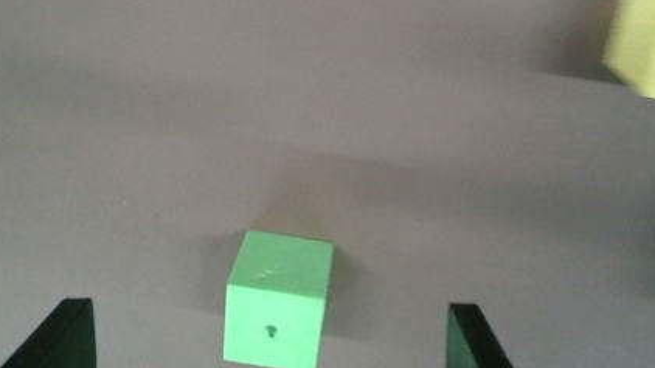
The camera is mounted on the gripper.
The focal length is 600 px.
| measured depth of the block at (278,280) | 37.4 cm |
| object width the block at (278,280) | 6.0 cm |
